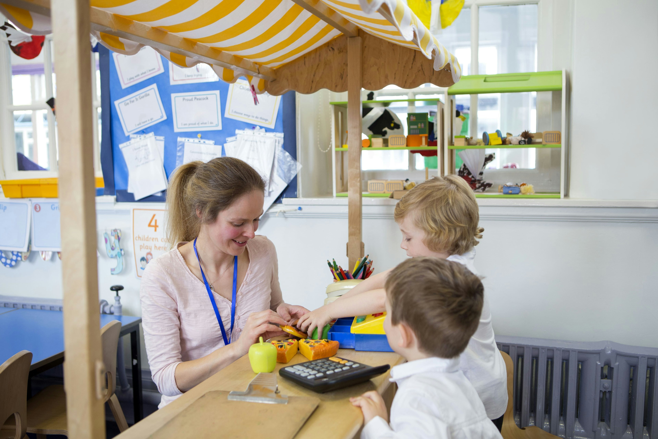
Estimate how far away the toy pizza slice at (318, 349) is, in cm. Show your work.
Opposite edges: (298, 347), (338, 347)
True size ≈ 10.5 cm
Size in the image = 338 - 298 = 40 px
Focal length ≈ 480 px
Distance from the camera = focal length · true size / size in the image = 480 · 10.5 / 40 = 126.0 cm
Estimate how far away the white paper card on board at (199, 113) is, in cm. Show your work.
Opposite edges: (172, 111), (220, 111)
True size ≈ 27.6 cm
Size in the image = 220 - 172 = 48 px
Distance from the camera = focal length · true size / size in the image = 480 · 27.6 / 48 = 276.0 cm
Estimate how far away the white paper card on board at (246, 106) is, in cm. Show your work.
Opposite edges: (227, 96), (278, 109)
True size ≈ 29.1 cm
Size in the image = √((278 - 227)² + (109 - 96)²) = 53 px
Distance from the camera = focal length · true size / size in the image = 480 · 29.1 / 53 = 263.5 cm
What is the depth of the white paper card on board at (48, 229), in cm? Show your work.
Opposite edges: (46, 201), (46, 250)
True size ≈ 32.6 cm
Size in the image = 250 - 201 = 49 px
Distance from the camera = focal length · true size / size in the image = 480 · 32.6 / 49 = 319.3 cm
